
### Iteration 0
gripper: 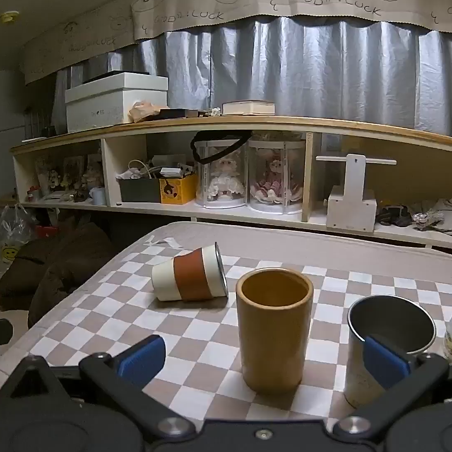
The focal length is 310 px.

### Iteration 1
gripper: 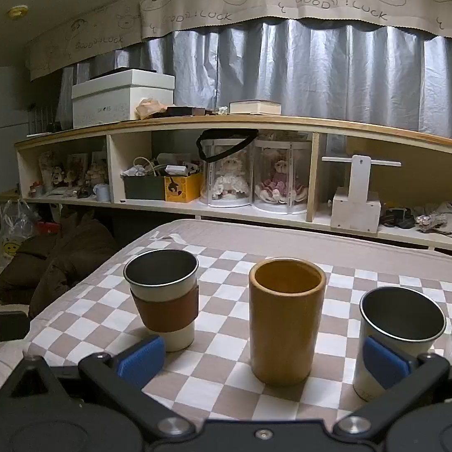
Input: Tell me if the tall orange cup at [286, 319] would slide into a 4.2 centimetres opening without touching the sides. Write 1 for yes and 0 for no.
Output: 0
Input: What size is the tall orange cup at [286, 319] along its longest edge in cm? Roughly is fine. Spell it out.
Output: fourteen centimetres

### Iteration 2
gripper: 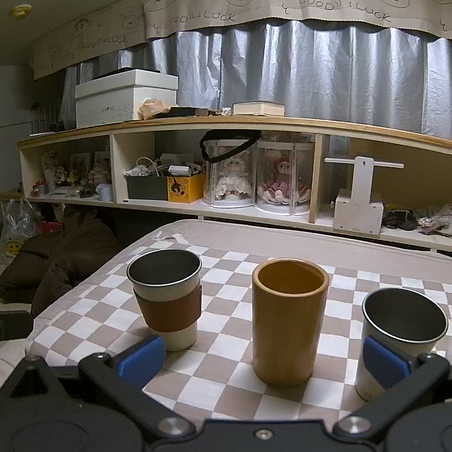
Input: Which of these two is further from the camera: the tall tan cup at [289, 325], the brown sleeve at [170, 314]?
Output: the brown sleeve
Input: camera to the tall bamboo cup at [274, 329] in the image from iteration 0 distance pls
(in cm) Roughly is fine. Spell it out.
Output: twenty-seven centimetres
